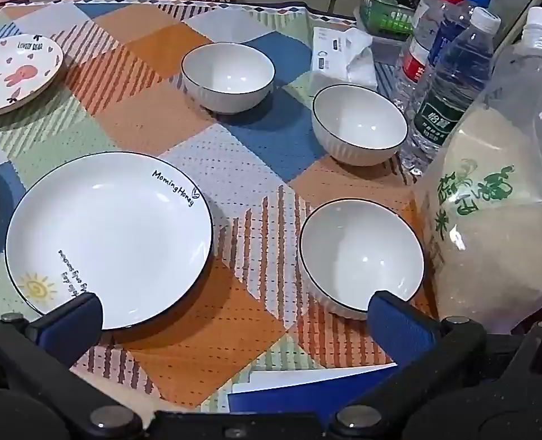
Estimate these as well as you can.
Question: Tell me the distance from the viewpoint to the blue folder at x=306, y=390. Answer in millimetres. Answer in JSON.
Answer: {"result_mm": 343}

Question: Please report the distance between the lens and the white rabbit plate at x=2, y=74. Answer in millimetres. Answer in JSON.
Answer: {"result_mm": 519}

Question: What is the distance between the camera and the tissue pack at x=338, y=57, in millimetres? Answer in JSON.
Answer: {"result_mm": 565}

Question: Calculate the distance from the white rabbit plate at x=2, y=74 to the tissue pack at x=338, y=57. Answer in millimetres. Answer in JSON.
Answer: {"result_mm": 511}

Question: What's the depth of the large white plate at x=108, y=239 in this frame, in millimetres? Answer in JSON.
Answer: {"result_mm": 395}

Question: Find which of pixel x=181, y=355 and pixel x=379, y=73 lies farther from the camera. Answer in JSON.
Answer: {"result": "pixel x=379, y=73"}

Question: Compare the depth of pixel x=122, y=47 and pixel x=166, y=248. Which is farther? Answer in JSON.
Answer: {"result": "pixel x=122, y=47"}

Question: How far away from the viewer does pixel x=124, y=238 sit, in millimetres? Answer in JSON.
Answer: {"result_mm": 400}

